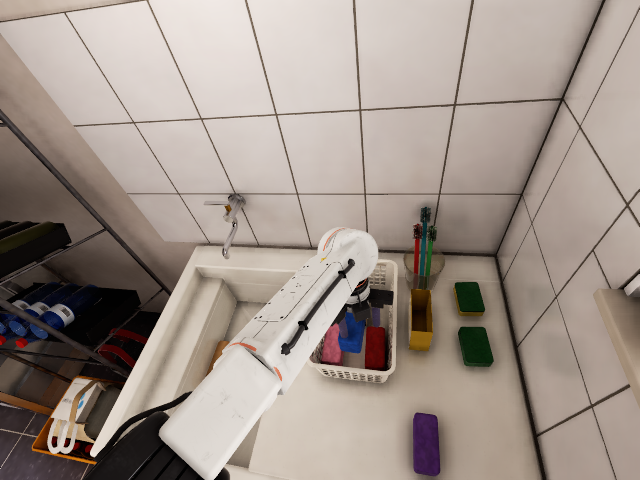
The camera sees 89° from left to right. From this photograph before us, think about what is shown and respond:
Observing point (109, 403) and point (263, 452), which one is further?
point (109, 403)

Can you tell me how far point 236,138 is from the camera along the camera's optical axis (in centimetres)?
84.8

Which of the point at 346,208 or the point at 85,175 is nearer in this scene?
the point at 346,208

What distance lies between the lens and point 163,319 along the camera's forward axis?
1.058 meters

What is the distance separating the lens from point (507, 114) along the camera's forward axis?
27.01 inches

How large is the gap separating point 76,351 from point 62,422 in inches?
25.40

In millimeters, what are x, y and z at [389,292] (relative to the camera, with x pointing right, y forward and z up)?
(135, 632, -102)

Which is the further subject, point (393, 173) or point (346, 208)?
point (346, 208)

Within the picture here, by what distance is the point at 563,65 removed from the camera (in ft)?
1.971

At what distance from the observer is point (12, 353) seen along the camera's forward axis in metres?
1.418

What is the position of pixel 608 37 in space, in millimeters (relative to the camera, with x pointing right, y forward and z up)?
(452, 510, 317)

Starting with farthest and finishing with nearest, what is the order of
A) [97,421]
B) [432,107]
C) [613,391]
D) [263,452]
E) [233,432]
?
[97,421] > [263,452] > [432,107] > [613,391] > [233,432]

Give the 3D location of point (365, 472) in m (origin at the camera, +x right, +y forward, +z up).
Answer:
(0.101, 0.720, -0.514)

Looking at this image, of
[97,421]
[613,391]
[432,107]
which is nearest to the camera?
[613,391]

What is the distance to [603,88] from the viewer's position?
51.8 centimetres

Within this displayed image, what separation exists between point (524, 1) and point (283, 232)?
0.827m

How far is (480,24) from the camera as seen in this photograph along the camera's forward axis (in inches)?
22.60

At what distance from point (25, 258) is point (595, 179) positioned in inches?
54.22

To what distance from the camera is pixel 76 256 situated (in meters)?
1.521

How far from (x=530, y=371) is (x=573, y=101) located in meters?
0.580

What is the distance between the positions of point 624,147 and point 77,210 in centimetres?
155.5

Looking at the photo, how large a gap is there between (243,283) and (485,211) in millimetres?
848

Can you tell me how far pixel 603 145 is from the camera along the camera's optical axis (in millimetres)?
513
